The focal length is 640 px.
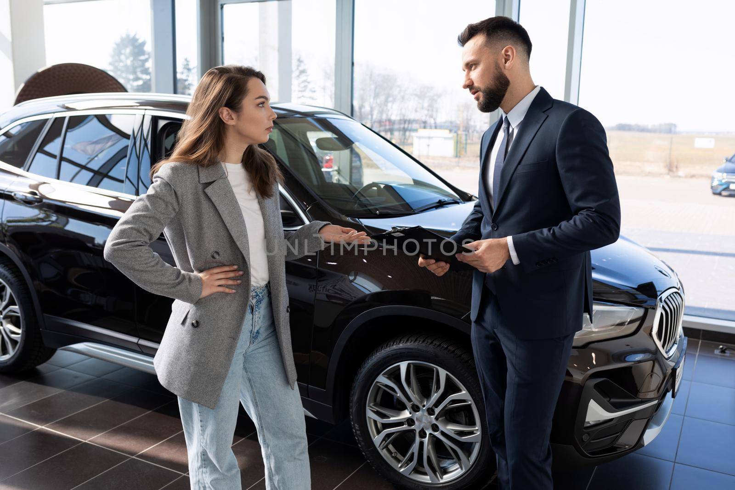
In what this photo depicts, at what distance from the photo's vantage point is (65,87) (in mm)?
4973

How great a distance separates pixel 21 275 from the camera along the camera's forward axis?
142 inches

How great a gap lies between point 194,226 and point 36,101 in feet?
8.05

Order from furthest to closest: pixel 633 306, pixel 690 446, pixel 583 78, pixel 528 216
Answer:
pixel 583 78
pixel 690 446
pixel 633 306
pixel 528 216

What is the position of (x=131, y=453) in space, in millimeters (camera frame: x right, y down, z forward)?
(-1099, 969, 2984)

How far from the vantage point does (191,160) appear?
72.7 inches

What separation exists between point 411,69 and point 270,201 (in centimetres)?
416

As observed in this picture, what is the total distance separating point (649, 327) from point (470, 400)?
2.37 ft

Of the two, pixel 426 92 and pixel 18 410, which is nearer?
pixel 18 410

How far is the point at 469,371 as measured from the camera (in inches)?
95.4

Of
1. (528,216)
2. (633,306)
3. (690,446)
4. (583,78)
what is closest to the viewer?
(528,216)

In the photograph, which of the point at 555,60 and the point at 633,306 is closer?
the point at 633,306

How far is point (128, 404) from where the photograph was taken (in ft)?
11.5

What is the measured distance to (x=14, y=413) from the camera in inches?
133

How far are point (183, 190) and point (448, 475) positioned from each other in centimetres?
159

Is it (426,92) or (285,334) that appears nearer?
(285,334)

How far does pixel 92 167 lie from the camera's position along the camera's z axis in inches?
130

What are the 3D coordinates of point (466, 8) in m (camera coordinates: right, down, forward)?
(0.84, -2.01, 5.44)

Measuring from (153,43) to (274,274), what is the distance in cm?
604

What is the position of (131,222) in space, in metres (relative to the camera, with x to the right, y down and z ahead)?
(-0.64, -0.06, 1.74)

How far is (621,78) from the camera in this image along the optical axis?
16.2 ft

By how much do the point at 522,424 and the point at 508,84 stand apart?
1042mm

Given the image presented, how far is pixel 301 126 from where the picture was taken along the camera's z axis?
3211mm
